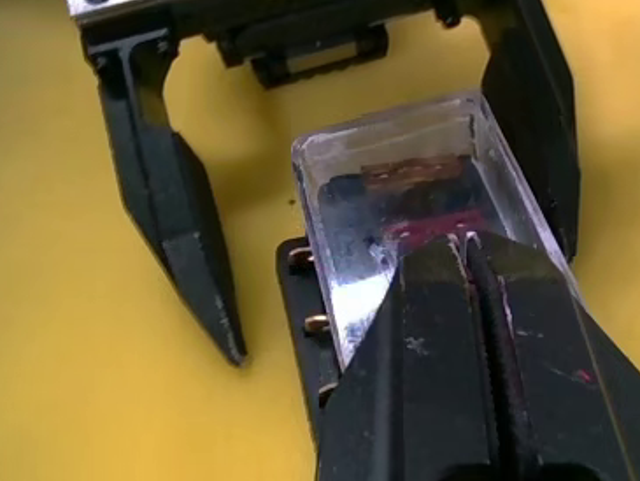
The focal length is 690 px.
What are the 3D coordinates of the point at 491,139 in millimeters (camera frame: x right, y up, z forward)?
(32, 19, 124)

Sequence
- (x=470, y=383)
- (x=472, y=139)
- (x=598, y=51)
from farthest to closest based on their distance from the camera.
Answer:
(x=598, y=51), (x=472, y=139), (x=470, y=383)

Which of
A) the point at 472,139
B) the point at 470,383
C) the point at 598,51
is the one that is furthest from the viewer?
the point at 598,51

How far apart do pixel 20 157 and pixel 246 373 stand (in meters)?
0.092

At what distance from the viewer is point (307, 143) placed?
0.128m

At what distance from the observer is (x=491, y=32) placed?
156mm

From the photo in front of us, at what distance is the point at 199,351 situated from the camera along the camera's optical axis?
145 millimetres

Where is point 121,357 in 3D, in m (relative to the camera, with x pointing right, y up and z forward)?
(-0.040, -0.024, 0.148)

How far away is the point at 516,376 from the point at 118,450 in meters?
0.098

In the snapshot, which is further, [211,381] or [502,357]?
[211,381]

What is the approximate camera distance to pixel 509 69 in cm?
14.9

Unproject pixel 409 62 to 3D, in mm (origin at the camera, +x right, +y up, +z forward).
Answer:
(23, 46, 174)

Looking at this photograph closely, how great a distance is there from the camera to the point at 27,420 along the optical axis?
0.147 metres

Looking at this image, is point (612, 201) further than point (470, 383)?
Yes

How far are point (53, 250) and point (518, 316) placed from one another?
0.128 metres

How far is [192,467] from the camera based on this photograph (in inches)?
5.26

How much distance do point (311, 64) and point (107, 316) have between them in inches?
3.09

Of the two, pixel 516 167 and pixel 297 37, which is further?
pixel 297 37

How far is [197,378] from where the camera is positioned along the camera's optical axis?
0.465ft

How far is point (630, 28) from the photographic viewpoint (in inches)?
6.49

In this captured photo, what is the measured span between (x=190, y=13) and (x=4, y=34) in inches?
3.68

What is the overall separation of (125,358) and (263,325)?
2.9cm

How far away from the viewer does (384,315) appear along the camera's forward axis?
0.239 feet
